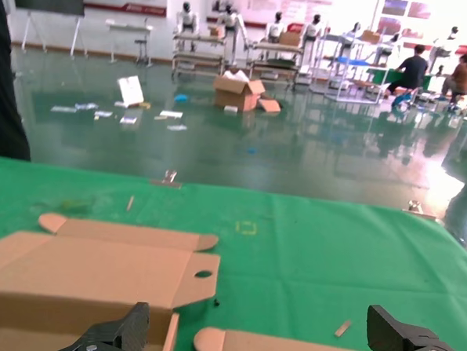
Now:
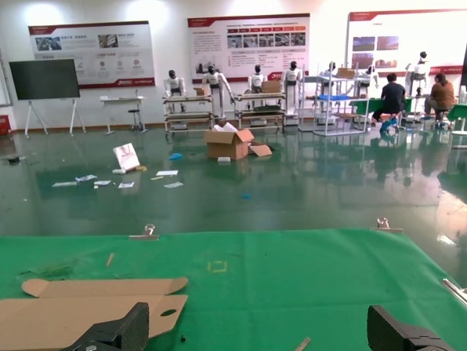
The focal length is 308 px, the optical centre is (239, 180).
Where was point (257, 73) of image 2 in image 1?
[277, 21]
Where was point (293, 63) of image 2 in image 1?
[317, 16]
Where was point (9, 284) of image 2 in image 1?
[22, 215]
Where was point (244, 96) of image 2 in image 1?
[260, 44]
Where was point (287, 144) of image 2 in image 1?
[294, 102]
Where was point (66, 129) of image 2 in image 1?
[67, 51]
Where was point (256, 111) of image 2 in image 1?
[269, 63]
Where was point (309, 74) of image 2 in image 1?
[331, 32]
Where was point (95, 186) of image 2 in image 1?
[96, 116]
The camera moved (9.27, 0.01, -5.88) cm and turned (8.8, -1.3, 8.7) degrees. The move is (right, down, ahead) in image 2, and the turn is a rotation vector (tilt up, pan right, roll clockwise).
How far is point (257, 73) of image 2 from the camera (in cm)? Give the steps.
In image 1: (277, 21)
Lens distortion: small
Corrected for the turn = (277, 21) rotated by (-8.8, 1.3, -8.7) degrees = (262, 72)
Parallax in x = 262 - 257 = 5 px, too small to triangulate
Depth by eye ~ 620.4 cm
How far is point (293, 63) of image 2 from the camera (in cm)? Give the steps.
In image 1: (317, 16)
Lens distortion: small
Corrected for the turn = (317, 16) rotated by (-8.8, 1.3, -8.7) degrees = (298, 62)
Parallax in x = 298 - 293 = 5 px, too small to triangulate
Depth by eye ~ 614.0 cm
